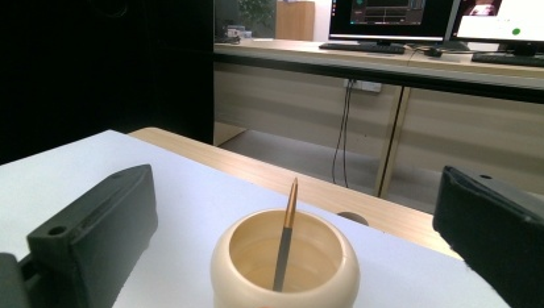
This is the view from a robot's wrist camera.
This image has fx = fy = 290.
- Of the two, the spot at (231, 262) and the cream ribbed holder near (320, 267), which is closest to the camera?
[A] the spot at (231, 262)
[B] the cream ribbed holder near (320, 267)
- [A]
- How far is the spot at (221, 192) from where the picture was taken?
[A] 0.43 m
[B] 0.29 m
- [A]
- What's the z-distance of the spot at (120, 58) from the camera?
[A] 2.60 m
[B] 1.42 m
[C] 4.78 m
[D] 0.77 m
- [B]
- Need depth of the spot at (345, 133) from the camera.
[A] 0.97 m
[B] 1.49 m
- [B]
- Let me know the depth of the spot at (377, 91).
[A] 1.33 m
[B] 2.19 m
- [A]
